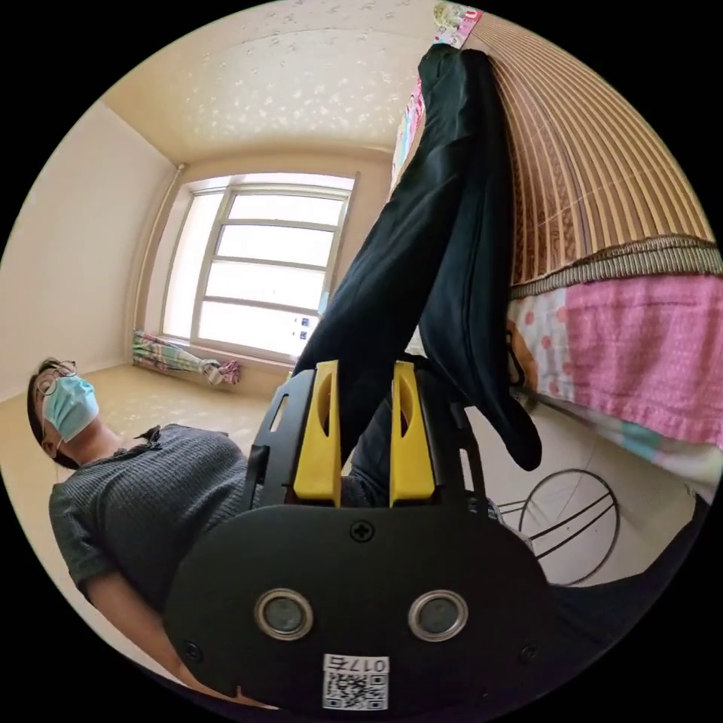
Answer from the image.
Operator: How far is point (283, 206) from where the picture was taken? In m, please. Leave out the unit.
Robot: 1.704
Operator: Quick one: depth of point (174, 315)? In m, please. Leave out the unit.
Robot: 1.855
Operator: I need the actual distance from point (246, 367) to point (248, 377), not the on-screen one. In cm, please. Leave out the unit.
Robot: 9.8
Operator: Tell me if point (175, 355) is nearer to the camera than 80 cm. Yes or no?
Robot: No
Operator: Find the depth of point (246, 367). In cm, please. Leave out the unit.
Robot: 187.2
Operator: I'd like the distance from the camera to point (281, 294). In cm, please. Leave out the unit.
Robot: 191.2
